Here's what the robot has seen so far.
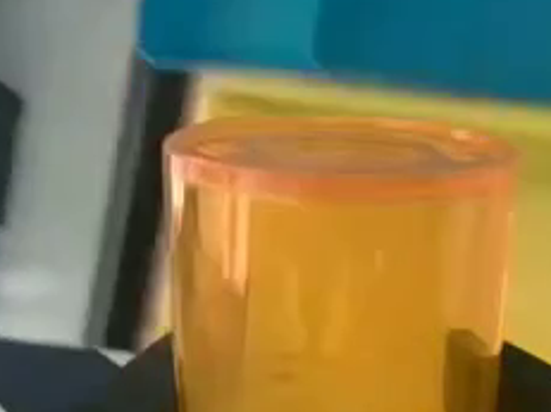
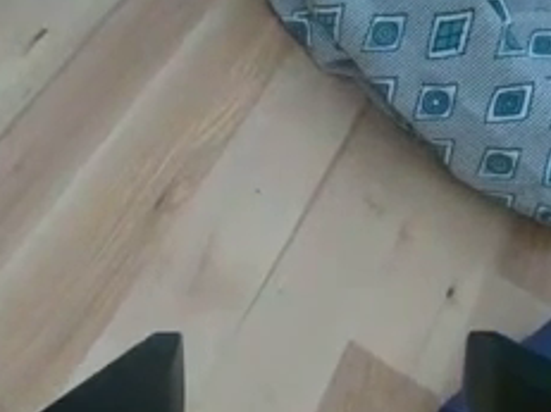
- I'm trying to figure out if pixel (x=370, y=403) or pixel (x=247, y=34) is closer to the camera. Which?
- pixel (x=370, y=403)
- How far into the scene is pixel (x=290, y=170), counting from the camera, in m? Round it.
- 0.35 m
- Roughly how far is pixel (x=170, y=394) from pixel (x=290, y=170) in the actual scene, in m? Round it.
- 0.27 m
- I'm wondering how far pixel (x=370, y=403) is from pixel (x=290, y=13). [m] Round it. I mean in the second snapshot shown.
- 0.19 m
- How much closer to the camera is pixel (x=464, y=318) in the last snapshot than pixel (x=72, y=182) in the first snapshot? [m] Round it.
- 1.82 m
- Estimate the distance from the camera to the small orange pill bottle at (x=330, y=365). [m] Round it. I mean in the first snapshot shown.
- 0.08 m
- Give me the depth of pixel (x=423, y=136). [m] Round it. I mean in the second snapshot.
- 0.36 m
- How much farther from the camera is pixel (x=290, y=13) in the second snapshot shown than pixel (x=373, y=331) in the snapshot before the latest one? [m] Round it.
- 0.30 m
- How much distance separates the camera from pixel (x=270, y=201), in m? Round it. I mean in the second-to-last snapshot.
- 0.08 m
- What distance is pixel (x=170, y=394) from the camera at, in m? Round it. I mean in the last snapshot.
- 0.09 m
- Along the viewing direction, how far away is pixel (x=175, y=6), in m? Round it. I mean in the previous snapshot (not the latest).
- 0.24 m
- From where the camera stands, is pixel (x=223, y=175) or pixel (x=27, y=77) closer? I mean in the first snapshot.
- pixel (x=223, y=175)
